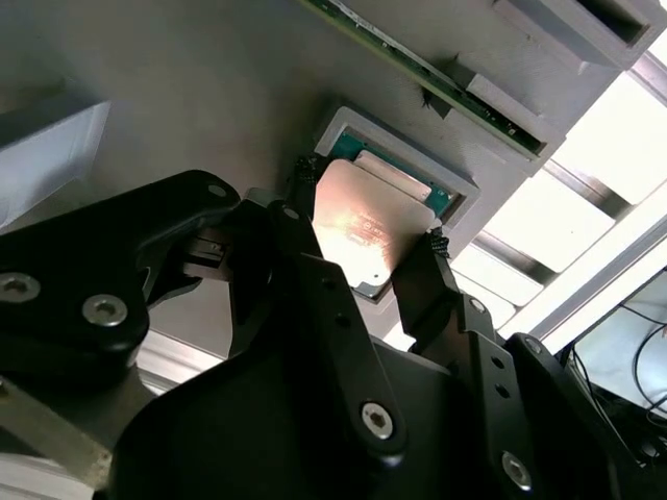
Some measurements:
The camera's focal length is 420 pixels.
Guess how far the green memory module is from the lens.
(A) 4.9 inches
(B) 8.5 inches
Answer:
A
